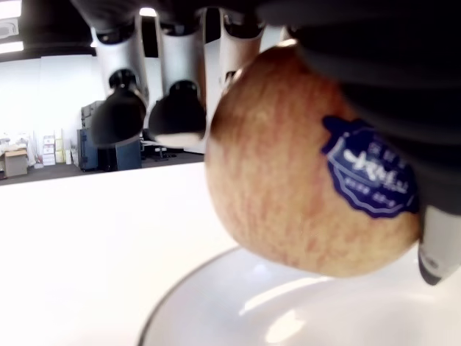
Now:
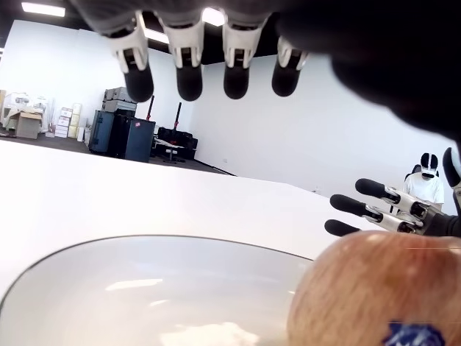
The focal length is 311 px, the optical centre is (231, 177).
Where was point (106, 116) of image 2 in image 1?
[88, 133]
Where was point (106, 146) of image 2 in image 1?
[96, 161]
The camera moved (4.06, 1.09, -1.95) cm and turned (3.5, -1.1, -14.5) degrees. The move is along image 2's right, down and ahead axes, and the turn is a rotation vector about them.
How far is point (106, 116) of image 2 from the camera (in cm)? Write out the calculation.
In image 1: (88, 133)
Lens distortion: too large to triangulate
Depth by eye ≈ 476.5 cm
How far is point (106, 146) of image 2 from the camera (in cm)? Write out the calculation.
In image 1: (96, 161)
Lens distortion: too large to triangulate
Depth by eye ≈ 489.8 cm
